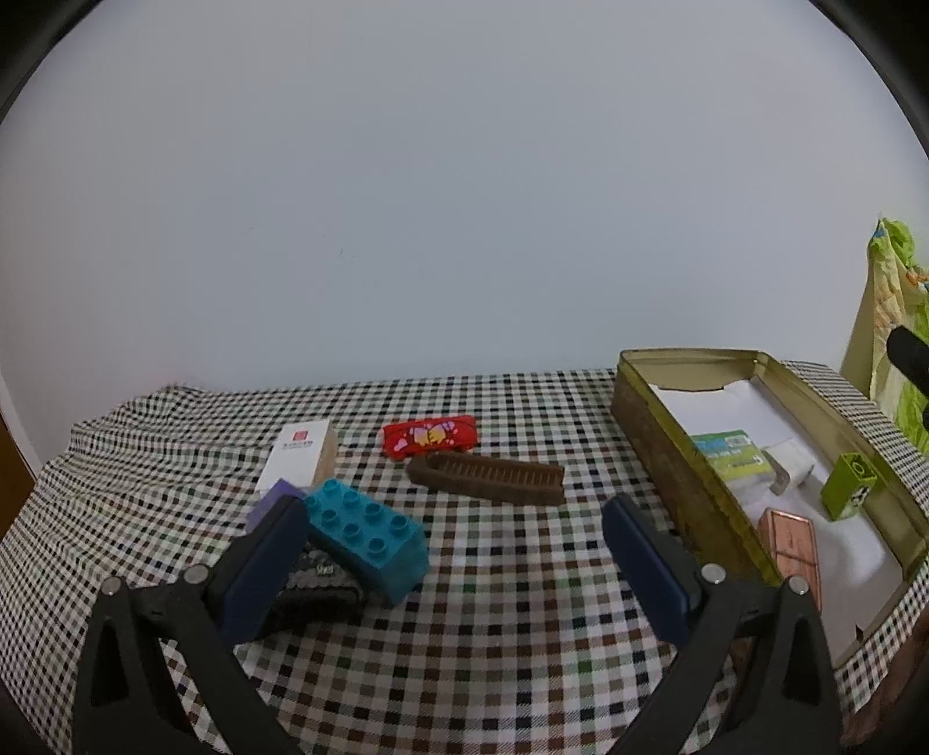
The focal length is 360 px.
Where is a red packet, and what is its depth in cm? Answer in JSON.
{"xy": [440, 434], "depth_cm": 23.3}
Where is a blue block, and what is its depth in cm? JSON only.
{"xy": [375, 541], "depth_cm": 14.6}
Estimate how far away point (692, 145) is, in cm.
23.7
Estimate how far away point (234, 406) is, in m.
0.335
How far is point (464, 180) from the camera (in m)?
0.281
